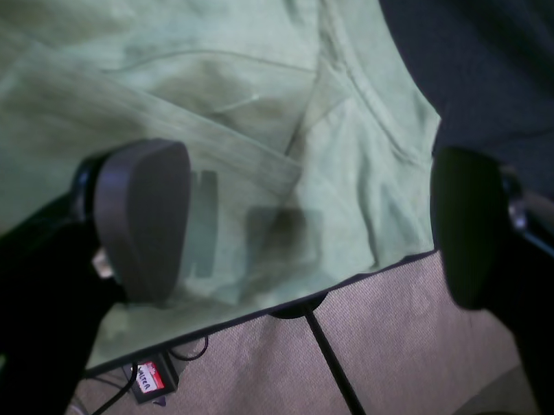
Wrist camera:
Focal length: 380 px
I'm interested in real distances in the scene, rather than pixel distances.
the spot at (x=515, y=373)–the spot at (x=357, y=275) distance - 131.8cm
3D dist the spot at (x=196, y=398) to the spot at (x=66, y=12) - 103.5cm
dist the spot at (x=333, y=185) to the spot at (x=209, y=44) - 8.6cm
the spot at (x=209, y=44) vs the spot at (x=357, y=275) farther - the spot at (x=357, y=275)
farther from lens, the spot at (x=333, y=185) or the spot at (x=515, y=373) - the spot at (x=515, y=373)
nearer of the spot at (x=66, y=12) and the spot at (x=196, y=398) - the spot at (x=66, y=12)
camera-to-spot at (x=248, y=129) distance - 17.7cm
